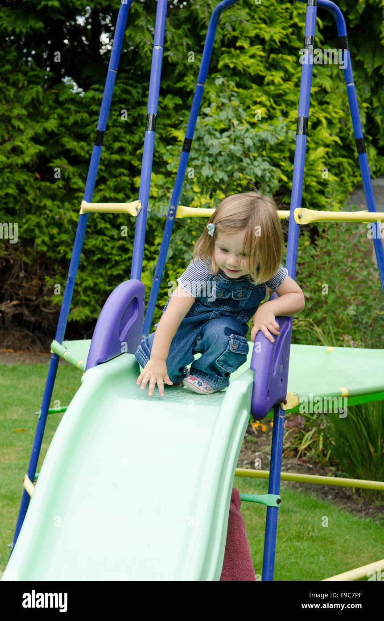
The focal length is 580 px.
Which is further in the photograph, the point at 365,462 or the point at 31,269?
the point at 31,269

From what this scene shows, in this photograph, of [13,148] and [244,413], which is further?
[13,148]

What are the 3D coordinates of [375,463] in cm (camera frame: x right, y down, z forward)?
(93, 77, 292)

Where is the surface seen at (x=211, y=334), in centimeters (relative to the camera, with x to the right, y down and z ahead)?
(6, 7, 168)

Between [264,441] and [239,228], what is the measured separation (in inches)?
95.2

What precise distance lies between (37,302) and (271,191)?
8.28ft

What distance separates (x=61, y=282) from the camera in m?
5.40

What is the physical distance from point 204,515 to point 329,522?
1.84 m

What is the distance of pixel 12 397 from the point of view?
4.30 meters

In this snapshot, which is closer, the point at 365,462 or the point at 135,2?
the point at 365,462

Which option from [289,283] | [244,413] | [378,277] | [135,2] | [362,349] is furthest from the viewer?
[135,2]

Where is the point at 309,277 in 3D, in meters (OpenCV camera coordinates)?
(0.76, -0.21, 3.75)

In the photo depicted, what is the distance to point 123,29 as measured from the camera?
231 centimetres

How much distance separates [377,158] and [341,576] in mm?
4351

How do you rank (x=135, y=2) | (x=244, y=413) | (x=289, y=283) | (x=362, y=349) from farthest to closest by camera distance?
(x=135, y=2) → (x=362, y=349) → (x=289, y=283) → (x=244, y=413)

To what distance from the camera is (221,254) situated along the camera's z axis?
156 centimetres

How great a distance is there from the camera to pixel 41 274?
17.7 ft

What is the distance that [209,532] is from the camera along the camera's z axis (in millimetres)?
1220

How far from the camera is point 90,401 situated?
4.91 ft

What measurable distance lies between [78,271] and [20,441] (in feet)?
6.45

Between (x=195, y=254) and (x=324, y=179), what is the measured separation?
3.42m

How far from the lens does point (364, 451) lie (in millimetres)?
2932

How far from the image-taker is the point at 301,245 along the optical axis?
407 cm
